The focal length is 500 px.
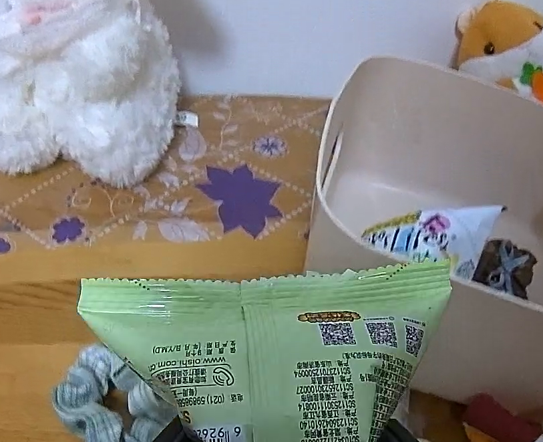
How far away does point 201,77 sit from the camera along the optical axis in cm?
48.1

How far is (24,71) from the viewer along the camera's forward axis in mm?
338

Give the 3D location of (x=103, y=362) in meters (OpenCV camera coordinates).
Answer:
(-0.093, 0.075, 0.263)

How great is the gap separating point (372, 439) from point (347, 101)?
0.788ft

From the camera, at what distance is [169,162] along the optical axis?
0.415m

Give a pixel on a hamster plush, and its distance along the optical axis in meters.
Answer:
(524, 46), 0.395 meters

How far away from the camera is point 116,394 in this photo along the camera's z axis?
0.873ft

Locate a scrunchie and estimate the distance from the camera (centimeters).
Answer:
[90,400], 24.5 centimeters

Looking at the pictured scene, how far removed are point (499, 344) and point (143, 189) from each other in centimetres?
28.2

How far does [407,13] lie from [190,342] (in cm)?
43.7

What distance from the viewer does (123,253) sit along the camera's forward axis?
0.344m

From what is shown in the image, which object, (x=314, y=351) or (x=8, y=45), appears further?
(x=8, y=45)

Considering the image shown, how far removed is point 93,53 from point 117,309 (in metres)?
0.261

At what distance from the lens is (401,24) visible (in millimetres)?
458

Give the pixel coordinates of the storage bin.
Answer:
[504,193]

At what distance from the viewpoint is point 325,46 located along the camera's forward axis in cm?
47.0

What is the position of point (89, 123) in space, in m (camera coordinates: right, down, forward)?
(-0.128, -0.073, 0.344)

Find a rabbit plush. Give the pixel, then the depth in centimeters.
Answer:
[83,53], 31.8 centimeters

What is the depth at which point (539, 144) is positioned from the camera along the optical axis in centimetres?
35.1

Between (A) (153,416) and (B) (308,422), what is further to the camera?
(A) (153,416)

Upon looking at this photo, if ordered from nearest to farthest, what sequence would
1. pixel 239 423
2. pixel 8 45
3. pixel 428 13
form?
pixel 239 423 → pixel 8 45 → pixel 428 13
